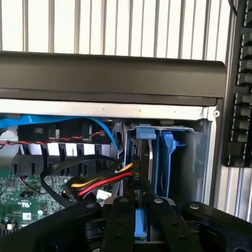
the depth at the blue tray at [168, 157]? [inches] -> 8.2 in.
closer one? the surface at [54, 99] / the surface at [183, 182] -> The surface at [54, 99].
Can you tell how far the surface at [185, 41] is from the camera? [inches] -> 13.1 in.
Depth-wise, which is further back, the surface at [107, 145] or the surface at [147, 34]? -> The surface at [147, 34].
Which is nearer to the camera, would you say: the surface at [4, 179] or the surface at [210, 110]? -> The surface at [210, 110].
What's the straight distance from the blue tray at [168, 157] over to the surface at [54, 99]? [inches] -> 4.8 in.
